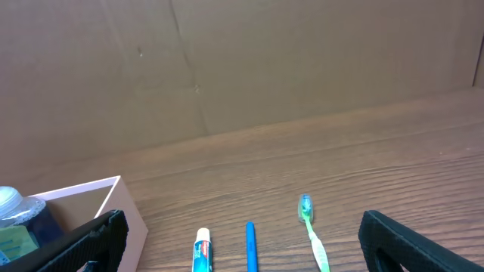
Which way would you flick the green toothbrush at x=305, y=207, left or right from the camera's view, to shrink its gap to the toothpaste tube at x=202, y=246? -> Left.
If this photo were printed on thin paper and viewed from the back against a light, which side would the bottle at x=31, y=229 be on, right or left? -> Right.
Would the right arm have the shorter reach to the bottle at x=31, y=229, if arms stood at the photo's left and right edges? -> No.
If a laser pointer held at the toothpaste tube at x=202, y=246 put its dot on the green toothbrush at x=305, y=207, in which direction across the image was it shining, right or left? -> Right.
